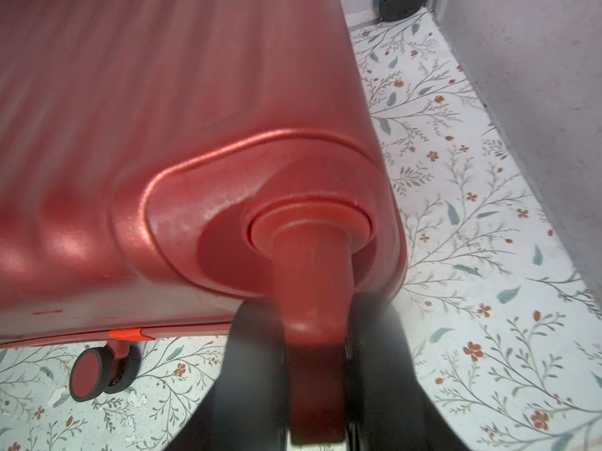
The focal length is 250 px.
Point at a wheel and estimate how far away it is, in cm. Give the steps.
Pixel: (90, 374)
Endpoints: (72, 367), (109, 381)
Size in the image = √((109 - 72)² + (381 - 367)²) = 40 px
Actual size ≈ 5.2 cm
Distance from the camera = focal length · actual size / size in the image = 250 · 5.2 / 40 = 32.5 cm
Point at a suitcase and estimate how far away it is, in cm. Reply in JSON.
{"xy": [173, 177], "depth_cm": 7.7}
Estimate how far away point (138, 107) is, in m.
0.095
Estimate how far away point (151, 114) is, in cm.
9.2
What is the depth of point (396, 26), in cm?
50.6
